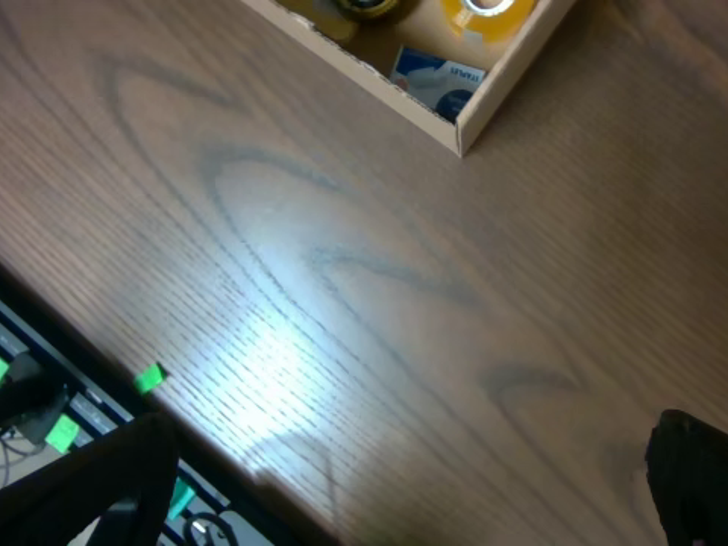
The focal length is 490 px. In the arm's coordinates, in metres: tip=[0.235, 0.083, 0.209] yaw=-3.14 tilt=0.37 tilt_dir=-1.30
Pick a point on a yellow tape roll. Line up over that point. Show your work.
Yellow tape roll: pixel (498, 28)
Spot straight below the gripper: (441, 300)
Offset right in the picture ~ 0.031 m
Offset up in the picture ~ 0.159 m
Picture right, in the arm's axes = (cos(yaw), sin(yaw)) = (cos(-3.14), sin(-3.14)) = (-1.000, -0.002)
Picture up, in the arm's axes = (-sin(yaw), cos(yaw)) = (0.002, -1.000)
Move = offset right * picture right + offset up * picture up = 0.031 * (-1.000, -0.002) + 0.159 * (0.002, -1.000) = (-0.031, -0.159) m
New position = tip + move = (0.235, 0.083) + (-0.031, -0.159) = (0.204, -0.076) m
Distance to move = sqrt((-0.031)**2 + (-0.159)**2) = 0.162 m
Lined up before moving (within 0.02 m)? 0.162 >= 0.02, so no
